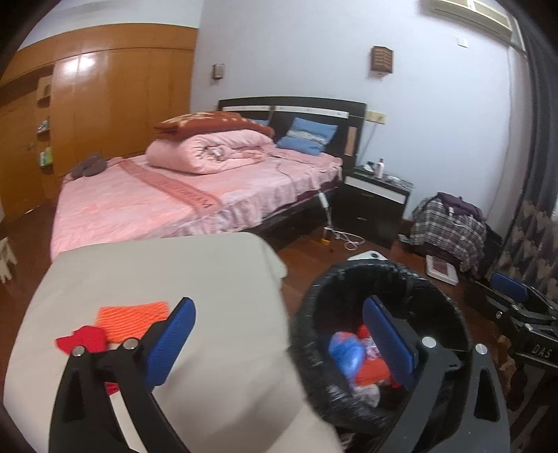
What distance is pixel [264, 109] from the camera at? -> 196.6 cm
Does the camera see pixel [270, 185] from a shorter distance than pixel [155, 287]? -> no
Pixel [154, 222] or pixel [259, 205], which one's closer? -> pixel [154, 222]
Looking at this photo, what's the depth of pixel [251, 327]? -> 28.9 cm
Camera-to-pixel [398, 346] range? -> 6.8 cm
